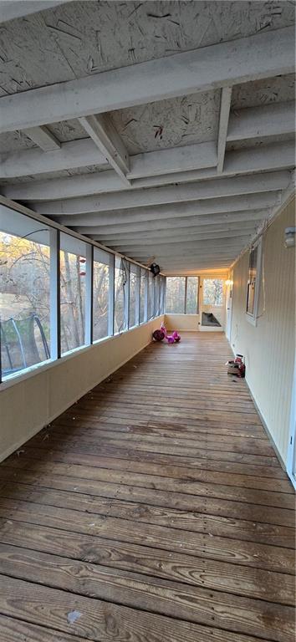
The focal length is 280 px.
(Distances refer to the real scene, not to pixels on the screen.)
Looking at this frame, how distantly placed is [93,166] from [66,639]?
2.74m

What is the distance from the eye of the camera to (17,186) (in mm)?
2438

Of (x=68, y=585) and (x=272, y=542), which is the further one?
(x=272, y=542)

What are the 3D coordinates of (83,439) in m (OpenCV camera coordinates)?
(-0.65, 1.19, 2.79)

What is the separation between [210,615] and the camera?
4.12 feet

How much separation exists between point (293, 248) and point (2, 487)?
293 centimetres

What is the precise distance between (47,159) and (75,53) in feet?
2.75

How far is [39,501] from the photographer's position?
193cm

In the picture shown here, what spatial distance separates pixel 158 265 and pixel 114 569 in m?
7.09

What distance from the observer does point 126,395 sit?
402 cm

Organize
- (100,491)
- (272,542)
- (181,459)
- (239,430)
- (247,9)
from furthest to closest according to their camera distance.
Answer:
(239,430), (181,459), (100,491), (272,542), (247,9)

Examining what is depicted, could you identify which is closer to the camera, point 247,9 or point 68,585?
point 247,9

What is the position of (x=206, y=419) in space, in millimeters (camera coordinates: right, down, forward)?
(689, 1164, 3293)

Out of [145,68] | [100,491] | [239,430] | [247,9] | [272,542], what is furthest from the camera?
[239,430]

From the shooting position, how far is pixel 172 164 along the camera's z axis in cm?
193

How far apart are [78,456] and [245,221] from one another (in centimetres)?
320

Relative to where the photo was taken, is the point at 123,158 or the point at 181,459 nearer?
the point at 123,158

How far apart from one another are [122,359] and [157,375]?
41.4 inches

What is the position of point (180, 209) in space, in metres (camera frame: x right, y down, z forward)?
(0.35, -1.21, 3.01)

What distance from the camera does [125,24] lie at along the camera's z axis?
1.03 m

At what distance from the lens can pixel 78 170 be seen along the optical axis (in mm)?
2219

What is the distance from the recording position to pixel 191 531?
1698 millimetres

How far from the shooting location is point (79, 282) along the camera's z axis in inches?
184
